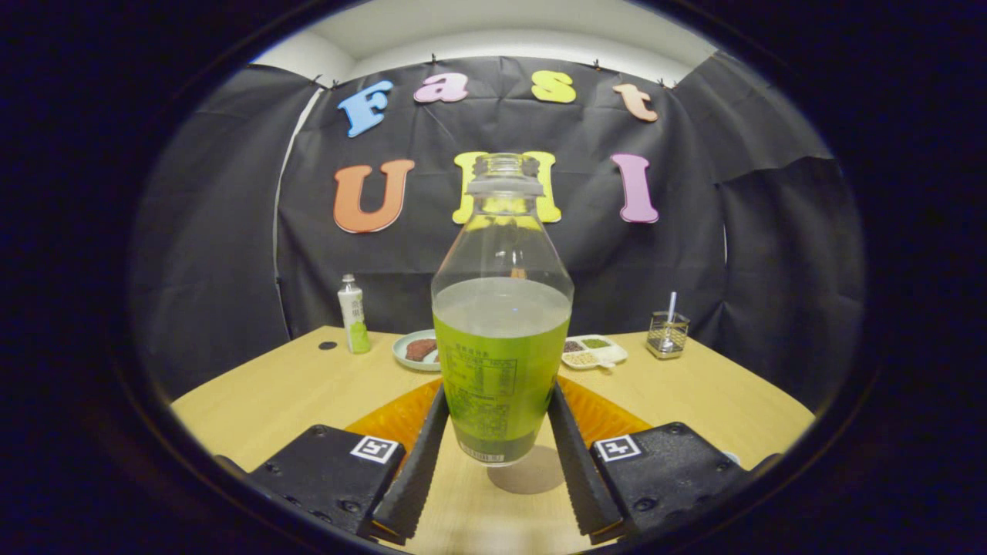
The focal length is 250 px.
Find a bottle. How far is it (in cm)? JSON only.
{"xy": [502, 284], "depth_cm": 9.2}
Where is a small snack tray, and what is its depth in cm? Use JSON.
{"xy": [591, 351], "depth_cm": 50.0}
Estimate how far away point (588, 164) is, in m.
0.72
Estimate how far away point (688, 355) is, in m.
0.44
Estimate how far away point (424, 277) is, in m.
0.73
